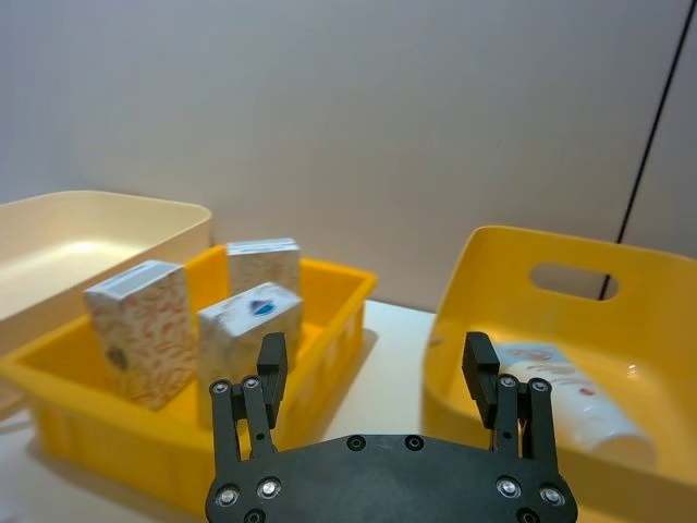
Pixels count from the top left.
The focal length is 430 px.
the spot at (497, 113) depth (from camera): 41 centimetres
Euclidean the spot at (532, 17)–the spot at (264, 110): 28 centimetres
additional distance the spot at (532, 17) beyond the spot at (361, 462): 25 centimetres
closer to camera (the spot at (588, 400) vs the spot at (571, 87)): the spot at (588, 400)
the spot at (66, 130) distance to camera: 59 centimetres
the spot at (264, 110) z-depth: 48 centimetres
